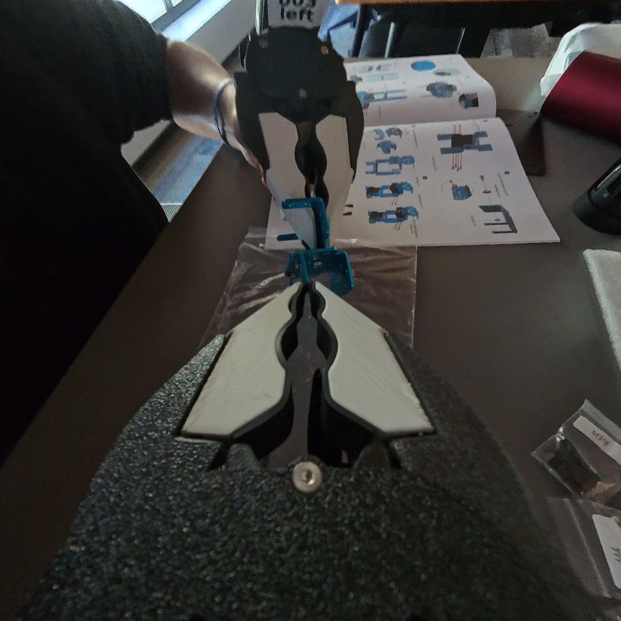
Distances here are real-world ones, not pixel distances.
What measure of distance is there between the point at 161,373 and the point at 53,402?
3.47 inches

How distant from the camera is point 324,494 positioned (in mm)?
49

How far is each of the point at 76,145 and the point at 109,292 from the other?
0.433 feet

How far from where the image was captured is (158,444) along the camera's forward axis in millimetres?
61

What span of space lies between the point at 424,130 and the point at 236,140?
9.34 inches

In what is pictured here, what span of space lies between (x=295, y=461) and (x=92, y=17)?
1.436ft

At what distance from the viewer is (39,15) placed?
0.22 meters

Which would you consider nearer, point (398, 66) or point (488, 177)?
point (488, 177)

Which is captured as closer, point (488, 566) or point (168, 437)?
point (488, 566)

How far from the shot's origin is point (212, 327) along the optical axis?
235 millimetres

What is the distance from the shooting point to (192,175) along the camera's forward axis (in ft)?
5.19

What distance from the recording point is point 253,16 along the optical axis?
2452mm

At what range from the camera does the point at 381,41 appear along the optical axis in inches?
47.76

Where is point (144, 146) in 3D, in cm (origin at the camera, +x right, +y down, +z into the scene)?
(-106.0, -104.7, 166.5)

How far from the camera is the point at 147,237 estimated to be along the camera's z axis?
11.77 inches

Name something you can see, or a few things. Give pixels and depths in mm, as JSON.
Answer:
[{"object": "open instruction booklet", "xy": [453, 181], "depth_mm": 298}]

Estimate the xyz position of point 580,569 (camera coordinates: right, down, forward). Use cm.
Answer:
(14.6, 14.1, 14.1)

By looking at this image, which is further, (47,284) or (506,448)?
(47,284)
